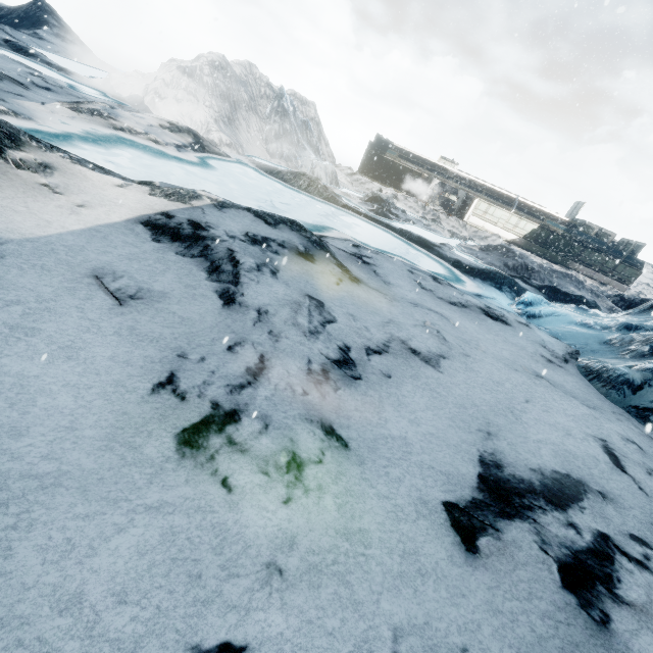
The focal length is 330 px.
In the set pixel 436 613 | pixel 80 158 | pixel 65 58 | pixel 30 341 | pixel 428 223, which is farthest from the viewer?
pixel 65 58

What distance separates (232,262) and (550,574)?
584 cm

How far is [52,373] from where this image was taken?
3.09 m

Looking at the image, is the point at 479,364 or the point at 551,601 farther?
the point at 479,364

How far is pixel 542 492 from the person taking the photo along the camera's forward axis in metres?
4.01

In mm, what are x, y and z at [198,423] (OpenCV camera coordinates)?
(-1216, 926, 3102)

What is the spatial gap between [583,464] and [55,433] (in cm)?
670

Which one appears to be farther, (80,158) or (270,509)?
(80,158)

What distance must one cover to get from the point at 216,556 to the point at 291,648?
71cm

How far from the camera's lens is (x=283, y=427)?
3385 mm

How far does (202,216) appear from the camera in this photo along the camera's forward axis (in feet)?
22.4

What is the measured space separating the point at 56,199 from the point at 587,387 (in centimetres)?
1235

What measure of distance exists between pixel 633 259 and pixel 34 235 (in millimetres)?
47505

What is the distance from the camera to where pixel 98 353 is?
3.49m

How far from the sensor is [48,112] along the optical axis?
11875mm

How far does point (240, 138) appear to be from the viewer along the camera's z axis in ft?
80.2

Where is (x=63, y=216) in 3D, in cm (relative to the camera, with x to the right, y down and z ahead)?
(-421, -176, 523)

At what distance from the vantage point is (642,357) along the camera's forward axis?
932 cm

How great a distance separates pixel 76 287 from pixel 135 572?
3532 mm

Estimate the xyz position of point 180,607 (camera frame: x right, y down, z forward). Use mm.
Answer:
(-880, 1689, 1962)

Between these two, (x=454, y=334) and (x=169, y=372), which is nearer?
(x=169, y=372)

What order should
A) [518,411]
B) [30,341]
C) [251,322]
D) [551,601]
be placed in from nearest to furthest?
1. [551,601]
2. [30,341]
3. [251,322]
4. [518,411]

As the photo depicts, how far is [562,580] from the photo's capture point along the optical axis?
2992 millimetres
